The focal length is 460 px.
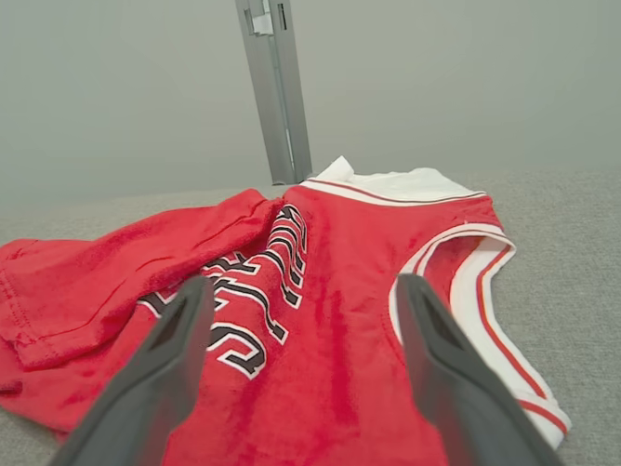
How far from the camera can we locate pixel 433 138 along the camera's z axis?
28.69 inches

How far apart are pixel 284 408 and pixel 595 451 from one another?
0.433 ft

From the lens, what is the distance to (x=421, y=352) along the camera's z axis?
8.6 cm

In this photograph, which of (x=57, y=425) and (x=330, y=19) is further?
(x=330, y=19)

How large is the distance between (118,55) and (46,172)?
28.5 centimetres

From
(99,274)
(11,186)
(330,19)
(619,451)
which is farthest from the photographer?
(11,186)

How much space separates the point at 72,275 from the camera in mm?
298

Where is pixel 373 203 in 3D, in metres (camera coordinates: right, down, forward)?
(0.050, -0.023, 0.373)

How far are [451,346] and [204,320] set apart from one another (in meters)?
0.05

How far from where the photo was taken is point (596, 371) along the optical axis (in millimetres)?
221

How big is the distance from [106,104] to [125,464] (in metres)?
0.80

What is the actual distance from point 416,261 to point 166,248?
0.547 feet

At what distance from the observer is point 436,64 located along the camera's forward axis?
0.67m

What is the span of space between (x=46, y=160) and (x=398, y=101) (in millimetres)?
633

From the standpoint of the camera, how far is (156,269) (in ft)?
0.93

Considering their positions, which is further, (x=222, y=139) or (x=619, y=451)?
(x=222, y=139)

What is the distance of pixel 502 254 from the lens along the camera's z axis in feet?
0.99

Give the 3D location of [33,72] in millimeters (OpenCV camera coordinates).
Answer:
(-460, -268, 746)

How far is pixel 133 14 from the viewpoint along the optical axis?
681 mm

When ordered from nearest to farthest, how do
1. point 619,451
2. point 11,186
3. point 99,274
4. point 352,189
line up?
point 619,451, point 99,274, point 352,189, point 11,186

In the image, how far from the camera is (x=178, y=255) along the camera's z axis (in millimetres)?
303

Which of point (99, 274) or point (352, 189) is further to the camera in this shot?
point (352, 189)

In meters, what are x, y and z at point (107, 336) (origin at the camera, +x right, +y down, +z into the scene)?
(-0.119, 0.061, 0.261)
